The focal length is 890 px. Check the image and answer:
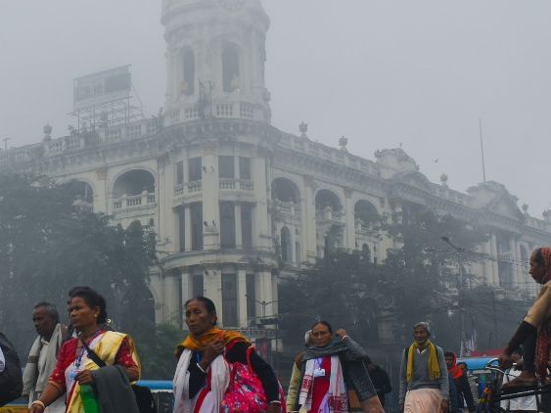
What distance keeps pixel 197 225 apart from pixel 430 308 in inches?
458

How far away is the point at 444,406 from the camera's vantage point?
10.6 meters

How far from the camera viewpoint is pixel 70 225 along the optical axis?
3606 centimetres

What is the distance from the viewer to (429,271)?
143ft

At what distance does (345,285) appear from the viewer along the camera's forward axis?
4068 cm

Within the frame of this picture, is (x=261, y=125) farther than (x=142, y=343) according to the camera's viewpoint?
Yes

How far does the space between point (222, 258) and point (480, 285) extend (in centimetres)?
1949

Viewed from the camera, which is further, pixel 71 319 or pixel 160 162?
pixel 160 162

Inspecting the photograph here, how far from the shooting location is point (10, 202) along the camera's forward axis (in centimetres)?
3843

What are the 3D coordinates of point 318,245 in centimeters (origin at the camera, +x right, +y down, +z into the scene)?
(220, 200, 4569)

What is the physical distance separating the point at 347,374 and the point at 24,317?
95.1 feet

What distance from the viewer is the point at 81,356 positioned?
5553 mm

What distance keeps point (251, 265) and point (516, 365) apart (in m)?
34.1

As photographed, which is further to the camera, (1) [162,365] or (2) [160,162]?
(2) [160,162]

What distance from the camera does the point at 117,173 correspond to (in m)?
44.1

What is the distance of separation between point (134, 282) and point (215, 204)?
19.5ft

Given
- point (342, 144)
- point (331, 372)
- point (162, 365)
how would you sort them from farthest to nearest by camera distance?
point (342, 144) → point (162, 365) → point (331, 372)

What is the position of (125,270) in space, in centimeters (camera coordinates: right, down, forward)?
(-616, 264, 3613)

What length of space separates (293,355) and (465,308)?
11.7 m

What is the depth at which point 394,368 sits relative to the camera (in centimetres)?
4326

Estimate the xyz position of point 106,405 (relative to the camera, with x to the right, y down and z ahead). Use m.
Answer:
(-0.99, 1.17, 5.11)

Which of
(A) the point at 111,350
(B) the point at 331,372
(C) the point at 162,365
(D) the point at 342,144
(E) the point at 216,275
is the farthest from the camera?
(D) the point at 342,144

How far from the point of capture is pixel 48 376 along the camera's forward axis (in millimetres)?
7543
